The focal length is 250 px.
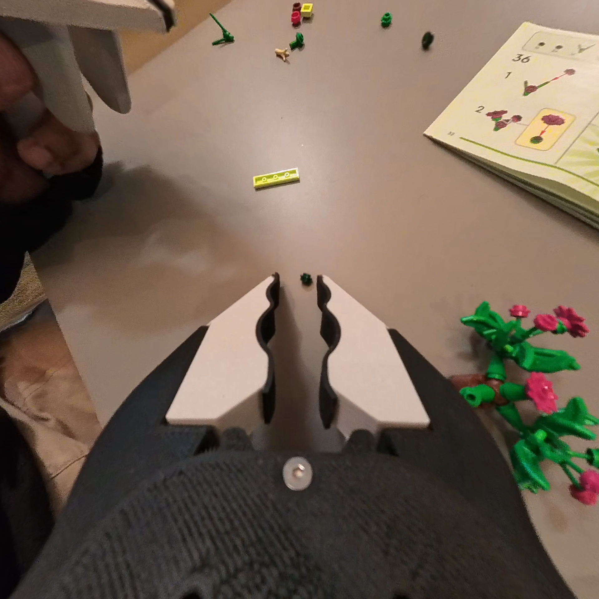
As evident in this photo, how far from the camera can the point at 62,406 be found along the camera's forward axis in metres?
0.22

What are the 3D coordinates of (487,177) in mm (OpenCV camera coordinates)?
(115, -74, 153)

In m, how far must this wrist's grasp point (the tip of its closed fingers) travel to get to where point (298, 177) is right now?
0.07

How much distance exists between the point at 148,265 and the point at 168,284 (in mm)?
22

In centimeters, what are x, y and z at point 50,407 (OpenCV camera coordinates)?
(-21.7, 9.4, 21.9)

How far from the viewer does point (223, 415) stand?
0.06 meters

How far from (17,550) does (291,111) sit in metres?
0.34

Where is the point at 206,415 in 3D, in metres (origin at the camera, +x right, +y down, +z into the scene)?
(-0.024, 0.029, 0.064)

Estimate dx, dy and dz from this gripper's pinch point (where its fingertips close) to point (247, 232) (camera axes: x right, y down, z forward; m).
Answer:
(-0.036, -0.031, 0.018)

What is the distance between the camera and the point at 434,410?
0.216 ft

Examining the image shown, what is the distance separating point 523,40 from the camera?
0.16 metres

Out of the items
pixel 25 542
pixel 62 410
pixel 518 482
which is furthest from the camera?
pixel 62 410

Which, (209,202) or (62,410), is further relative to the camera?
(62,410)

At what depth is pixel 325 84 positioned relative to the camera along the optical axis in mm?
184

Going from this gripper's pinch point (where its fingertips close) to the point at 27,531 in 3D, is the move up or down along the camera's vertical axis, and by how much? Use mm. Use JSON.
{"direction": "down", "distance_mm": 161}

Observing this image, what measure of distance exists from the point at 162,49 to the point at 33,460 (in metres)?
0.34

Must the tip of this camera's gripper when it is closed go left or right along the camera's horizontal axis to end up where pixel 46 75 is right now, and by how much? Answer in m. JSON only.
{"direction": "left", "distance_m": 0.104}

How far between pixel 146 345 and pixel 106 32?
0.515 ft

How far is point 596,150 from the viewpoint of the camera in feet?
0.43

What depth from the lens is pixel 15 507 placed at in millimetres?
160

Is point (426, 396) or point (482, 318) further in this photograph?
point (482, 318)

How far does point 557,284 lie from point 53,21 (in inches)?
9.48

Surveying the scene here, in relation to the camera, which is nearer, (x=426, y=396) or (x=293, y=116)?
(x=426, y=396)

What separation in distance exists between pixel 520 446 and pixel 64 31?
0.772 ft

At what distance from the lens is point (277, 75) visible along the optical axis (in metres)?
0.19

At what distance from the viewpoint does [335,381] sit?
73 mm

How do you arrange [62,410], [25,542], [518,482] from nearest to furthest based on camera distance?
[518,482] < [25,542] < [62,410]
